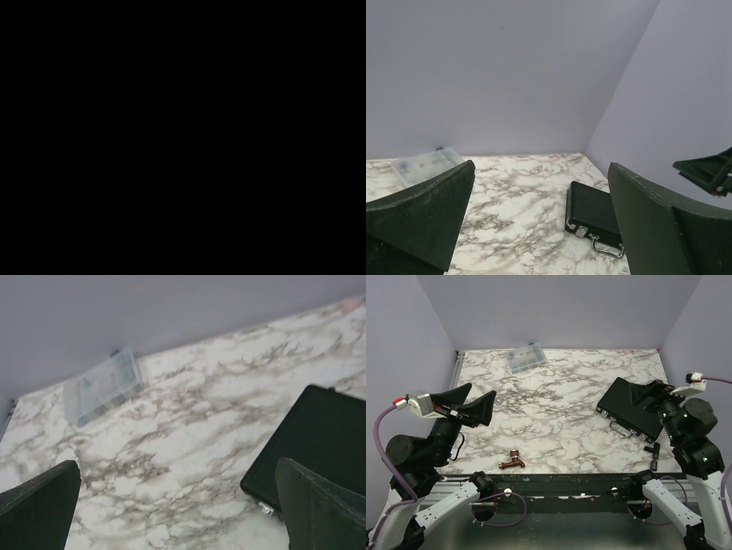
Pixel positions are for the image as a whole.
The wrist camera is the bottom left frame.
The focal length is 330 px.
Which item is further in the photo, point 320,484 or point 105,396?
point 105,396

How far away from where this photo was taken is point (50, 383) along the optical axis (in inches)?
38.56

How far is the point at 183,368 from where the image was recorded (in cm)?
77.6

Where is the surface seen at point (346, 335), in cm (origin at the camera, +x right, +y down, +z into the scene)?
(31.2, -14.7, 63.0)

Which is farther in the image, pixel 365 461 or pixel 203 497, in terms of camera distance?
pixel 203 497

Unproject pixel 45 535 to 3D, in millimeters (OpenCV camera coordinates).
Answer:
(-48, 43, 115)

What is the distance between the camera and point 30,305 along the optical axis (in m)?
0.761

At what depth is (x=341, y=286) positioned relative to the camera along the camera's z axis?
26.22 inches

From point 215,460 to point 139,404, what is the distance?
0.256m

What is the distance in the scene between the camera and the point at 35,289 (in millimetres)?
726

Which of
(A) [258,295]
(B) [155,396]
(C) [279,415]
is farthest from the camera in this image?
(B) [155,396]

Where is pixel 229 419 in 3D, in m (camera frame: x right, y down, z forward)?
(0.089, 0.014, 0.637)

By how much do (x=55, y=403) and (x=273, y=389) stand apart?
595 millimetres

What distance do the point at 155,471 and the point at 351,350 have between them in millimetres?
428

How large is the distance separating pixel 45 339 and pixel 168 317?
1.054 feet

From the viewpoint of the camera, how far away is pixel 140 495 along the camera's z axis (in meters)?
0.625

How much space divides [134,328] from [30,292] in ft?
0.768

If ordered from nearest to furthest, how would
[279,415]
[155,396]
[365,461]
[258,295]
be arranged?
[365,461], [279,415], [258,295], [155,396]

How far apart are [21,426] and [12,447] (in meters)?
0.068

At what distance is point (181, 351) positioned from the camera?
81.4 cm

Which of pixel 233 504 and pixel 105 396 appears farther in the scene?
pixel 105 396

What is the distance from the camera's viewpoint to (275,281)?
0.671 m

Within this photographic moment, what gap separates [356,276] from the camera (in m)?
0.646
